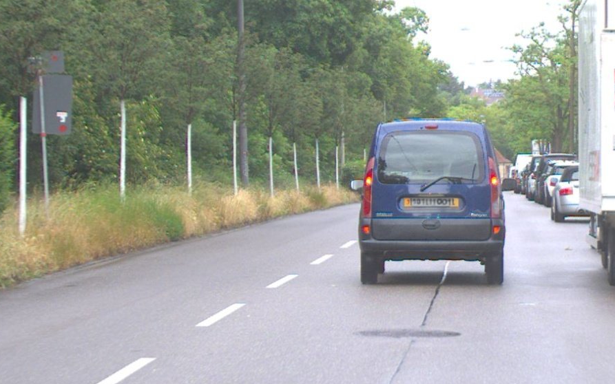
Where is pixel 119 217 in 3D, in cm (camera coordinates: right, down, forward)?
(-287, 39, 3630)

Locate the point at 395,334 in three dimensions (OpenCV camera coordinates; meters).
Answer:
(0.71, 1.14, 19.04)

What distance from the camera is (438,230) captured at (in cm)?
2521

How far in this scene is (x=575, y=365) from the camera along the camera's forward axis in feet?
54.0

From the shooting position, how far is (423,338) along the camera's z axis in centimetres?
1881

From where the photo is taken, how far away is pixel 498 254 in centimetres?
2544

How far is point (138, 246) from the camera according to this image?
3635 cm

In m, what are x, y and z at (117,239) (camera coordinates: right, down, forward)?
(-2.82, 0.70, 35.14)

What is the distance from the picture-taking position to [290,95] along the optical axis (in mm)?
69047

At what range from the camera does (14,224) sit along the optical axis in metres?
28.2

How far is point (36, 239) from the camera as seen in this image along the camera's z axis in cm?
3270

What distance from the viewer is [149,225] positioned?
38.0 metres

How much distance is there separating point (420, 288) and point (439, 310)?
362 cm
